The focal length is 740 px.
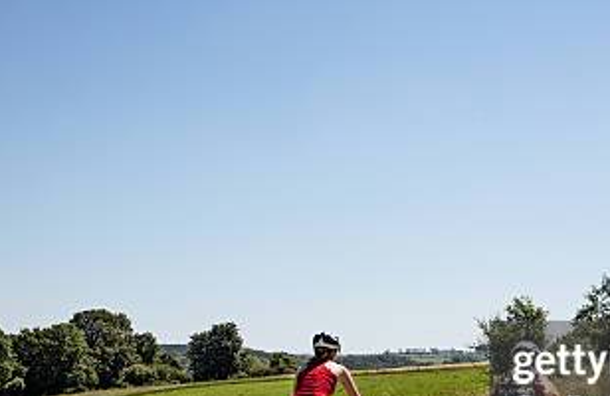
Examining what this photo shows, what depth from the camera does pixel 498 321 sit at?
117ft

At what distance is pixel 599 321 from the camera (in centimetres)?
3851

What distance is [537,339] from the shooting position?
114 feet

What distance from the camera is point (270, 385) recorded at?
64845 millimetres

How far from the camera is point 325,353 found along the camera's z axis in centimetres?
876

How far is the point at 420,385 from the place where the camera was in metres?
51.1

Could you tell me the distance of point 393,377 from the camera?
63.7 metres

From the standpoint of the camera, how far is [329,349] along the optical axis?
8.77 m

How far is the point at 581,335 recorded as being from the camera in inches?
1430
